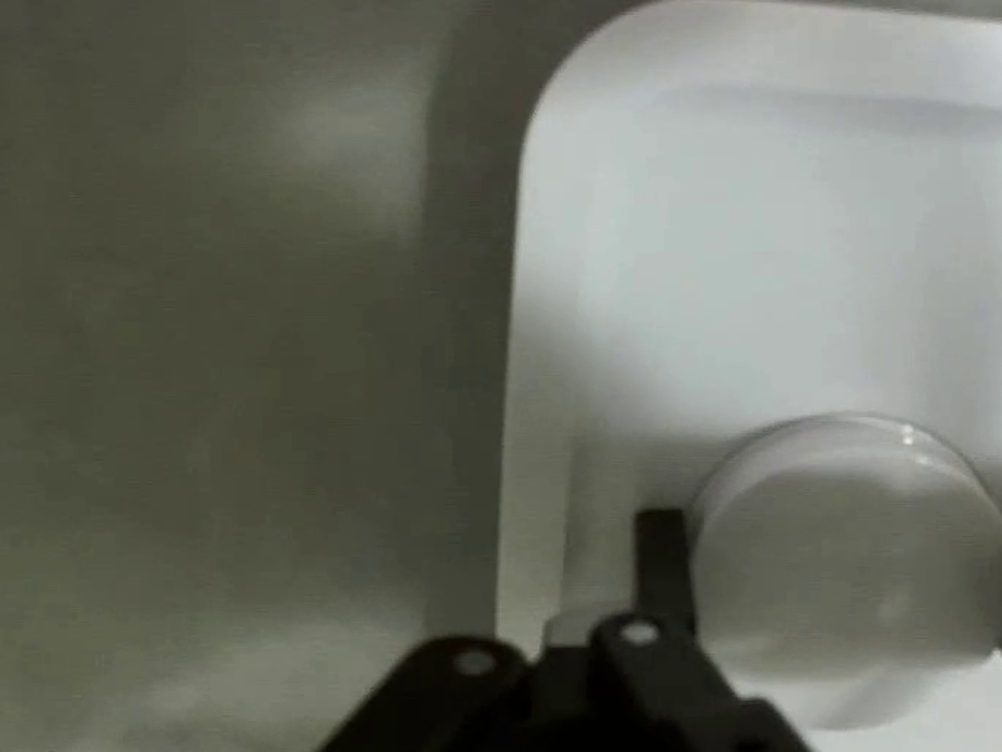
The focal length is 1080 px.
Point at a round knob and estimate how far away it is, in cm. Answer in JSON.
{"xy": [848, 585], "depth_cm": 16.5}
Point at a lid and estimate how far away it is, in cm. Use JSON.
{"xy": [877, 260], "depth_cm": 16.2}
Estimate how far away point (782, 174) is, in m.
0.16
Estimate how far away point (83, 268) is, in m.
0.19
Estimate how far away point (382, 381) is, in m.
0.20
